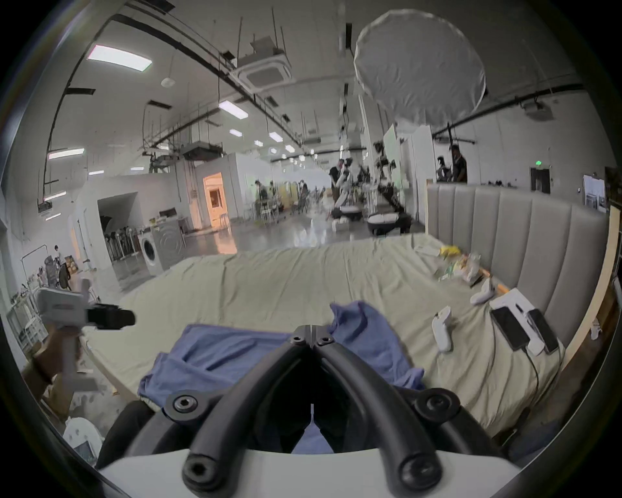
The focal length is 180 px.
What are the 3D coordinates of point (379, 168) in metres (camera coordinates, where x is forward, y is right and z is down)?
(2.505, 1.041, -1.234)

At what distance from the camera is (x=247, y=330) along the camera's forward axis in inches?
19.20

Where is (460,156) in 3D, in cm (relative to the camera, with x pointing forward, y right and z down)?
(276.0, 322.5, -200.2)

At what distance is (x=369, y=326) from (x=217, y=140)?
8562mm

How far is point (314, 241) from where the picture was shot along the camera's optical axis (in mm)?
3175

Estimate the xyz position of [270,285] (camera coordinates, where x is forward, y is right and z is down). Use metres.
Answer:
(0.746, -0.170, 0.153)

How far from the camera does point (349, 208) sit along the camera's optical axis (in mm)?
4067

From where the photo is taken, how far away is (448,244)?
0.827 meters

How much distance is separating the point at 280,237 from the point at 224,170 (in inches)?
199.42

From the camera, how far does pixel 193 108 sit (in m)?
4.469

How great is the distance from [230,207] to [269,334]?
24.863ft

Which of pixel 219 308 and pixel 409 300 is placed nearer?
pixel 409 300

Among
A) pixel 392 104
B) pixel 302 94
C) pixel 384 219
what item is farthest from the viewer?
pixel 302 94

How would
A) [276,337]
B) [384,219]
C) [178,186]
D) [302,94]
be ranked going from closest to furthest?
1. [276,337]
2. [384,219]
3. [302,94]
4. [178,186]

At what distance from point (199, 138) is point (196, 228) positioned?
12.410ft

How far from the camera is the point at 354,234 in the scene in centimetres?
314.7

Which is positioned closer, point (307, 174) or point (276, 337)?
point (276, 337)

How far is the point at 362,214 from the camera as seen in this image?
13.994ft

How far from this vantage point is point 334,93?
17.724 ft

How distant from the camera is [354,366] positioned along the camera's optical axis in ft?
0.224

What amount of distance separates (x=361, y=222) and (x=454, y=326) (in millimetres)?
3702

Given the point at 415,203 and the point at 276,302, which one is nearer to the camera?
the point at 276,302

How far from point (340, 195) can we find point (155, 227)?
3.742 m
